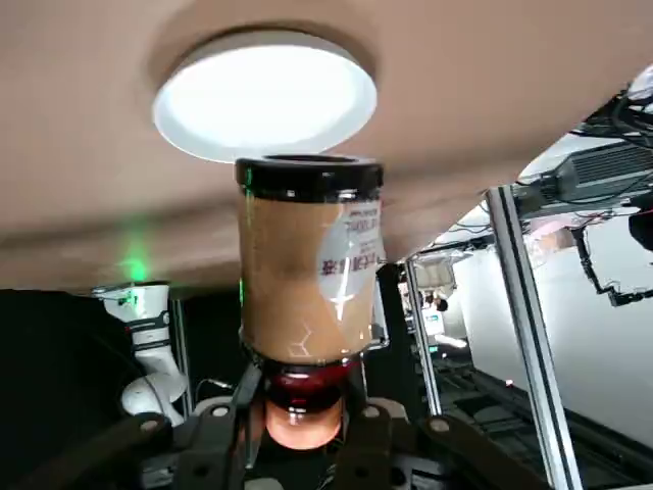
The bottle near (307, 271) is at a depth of 11.1 cm.
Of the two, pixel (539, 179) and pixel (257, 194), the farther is pixel (539, 179).
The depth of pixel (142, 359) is 125.0 cm.
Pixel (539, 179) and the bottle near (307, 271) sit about 82.3 cm from each other.
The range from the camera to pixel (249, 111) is 35.3 cm.
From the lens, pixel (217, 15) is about 24.2 cm away.
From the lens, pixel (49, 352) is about 104.7 cm away.
